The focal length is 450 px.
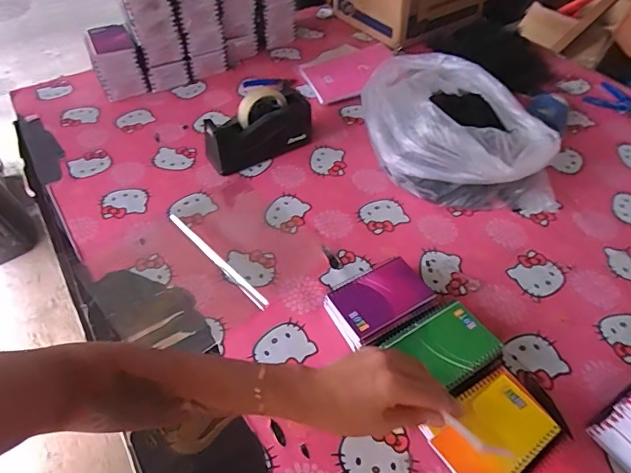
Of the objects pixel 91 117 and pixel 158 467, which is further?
pixel 91 117

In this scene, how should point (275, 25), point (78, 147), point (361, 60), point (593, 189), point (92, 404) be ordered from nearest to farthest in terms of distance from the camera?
point (92, 404) → point (593, 189) → point (78, 147) → point (361, 60) → point (275, 25)

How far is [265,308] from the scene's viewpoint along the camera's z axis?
66.7 cm

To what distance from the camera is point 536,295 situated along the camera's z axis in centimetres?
69.3

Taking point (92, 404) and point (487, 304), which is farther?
point (487, 304)

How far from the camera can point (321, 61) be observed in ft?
3.89

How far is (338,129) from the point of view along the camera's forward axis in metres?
0.99

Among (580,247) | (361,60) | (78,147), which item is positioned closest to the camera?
(580,247)

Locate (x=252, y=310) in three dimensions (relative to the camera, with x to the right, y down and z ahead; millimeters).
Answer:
(-93, 109, 666)

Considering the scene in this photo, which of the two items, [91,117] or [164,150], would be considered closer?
[164,150]

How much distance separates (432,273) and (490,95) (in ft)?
1.33

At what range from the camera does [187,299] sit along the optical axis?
0.68m

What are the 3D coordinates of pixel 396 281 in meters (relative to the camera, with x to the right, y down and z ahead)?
(0.118, 0.065, 0.660)

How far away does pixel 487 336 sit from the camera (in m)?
0.59

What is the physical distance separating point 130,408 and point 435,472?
1.151ft

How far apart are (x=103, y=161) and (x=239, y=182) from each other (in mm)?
285

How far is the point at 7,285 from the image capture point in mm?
1824

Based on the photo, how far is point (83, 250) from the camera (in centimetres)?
75.0

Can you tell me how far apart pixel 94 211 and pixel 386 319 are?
21.83 inches

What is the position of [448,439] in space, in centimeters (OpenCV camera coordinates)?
(14.9, 22.9, 51.5)

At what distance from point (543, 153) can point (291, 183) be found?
440 mm

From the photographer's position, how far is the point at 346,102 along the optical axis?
104.4 centimetres

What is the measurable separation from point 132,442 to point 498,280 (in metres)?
0.56
